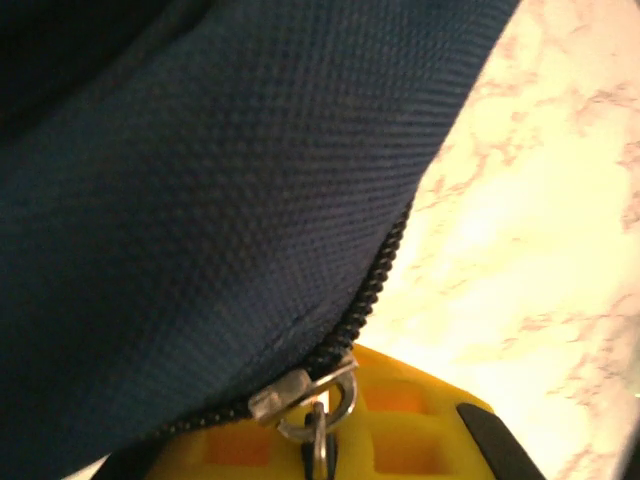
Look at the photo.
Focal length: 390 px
What distance is the surface at (x=530, y=377) from the camera at? Round it. Reply in plain English. Answer: Maybe 25 cm.
Compare the depth of the surface at (x=494, y=241) and the surface at (x=608, y=294); which is closer to the camera? Reply in plain English. Answer: The surface at (x=494, y=241) is closer.
Tell me which of the surface at (x=589, y=173) and the surface at (x=541, y=348) sits nearer to the lens. Reply in plain English. Answer: It looks like the surface at (x=541, y=348) is nearer.
